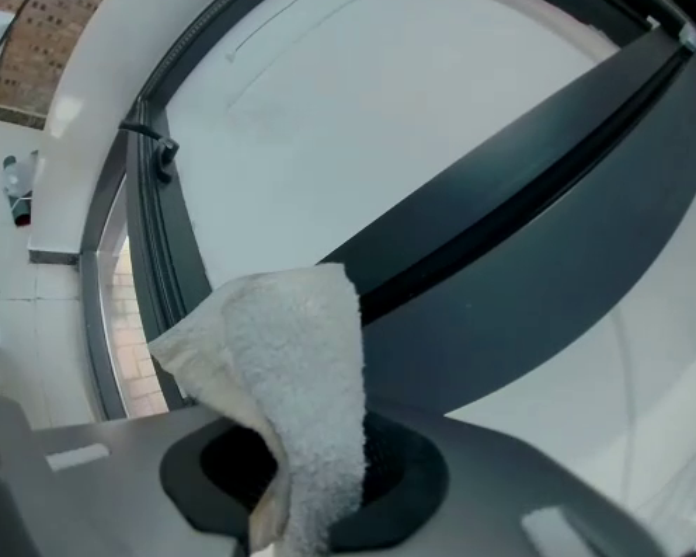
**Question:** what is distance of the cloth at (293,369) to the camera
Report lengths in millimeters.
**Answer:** 68 millimetres

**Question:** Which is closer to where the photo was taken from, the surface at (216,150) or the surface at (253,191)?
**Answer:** the surface at (253,191)

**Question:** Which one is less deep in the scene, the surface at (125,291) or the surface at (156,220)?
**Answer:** the surface at (156,220)

